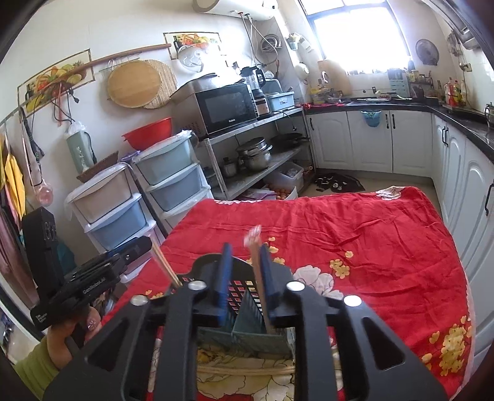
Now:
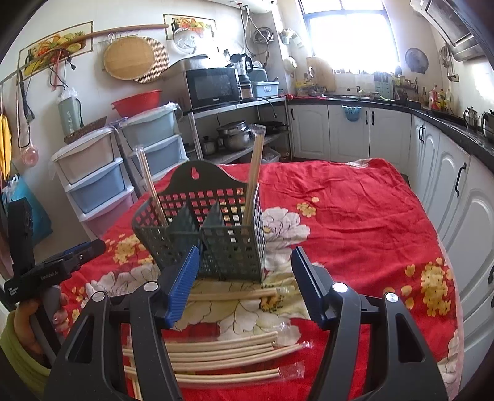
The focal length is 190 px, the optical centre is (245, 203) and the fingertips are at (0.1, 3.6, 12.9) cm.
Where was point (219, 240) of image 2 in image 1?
[252, 339]
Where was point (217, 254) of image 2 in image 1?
[250, 343]
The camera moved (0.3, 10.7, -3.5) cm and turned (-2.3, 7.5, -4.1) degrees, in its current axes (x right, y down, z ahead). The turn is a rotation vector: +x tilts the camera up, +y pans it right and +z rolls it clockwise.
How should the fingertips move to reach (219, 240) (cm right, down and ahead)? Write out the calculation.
Match in image 1: (252, 339)
Lens distortion: too large to triangulate
Estimated depth ≈ 21.8 cm
Right of the camera ≈ -3.0 cm
Down from the camera ≈ 4.4 cm
From the fingertips = (right, down, depth) - fingertips = (-3.0, 4.4, 21.8) - (0.1, 3.6, 12.9) = (-3.1, 0.8, 8.9) cm
Would the fingertips close on that exact spot? no
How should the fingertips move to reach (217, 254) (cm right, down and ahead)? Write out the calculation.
Match in image 1: (250, 343)
Lens distortion: too large to triangulate
Estimated depth ≈ 23.5 cm
Right of the camera ≈ -3.5 cm
Down from the camera ≈ 6.5 cm
From the fingertips = (right, down, depth) - fingertips = (-3.5, 6.5, 23.5) - (0.1, 3.6, 12.9) = (-3.6, 2.9, 10.6) cm
Would the fingertips close on that exact spot? no
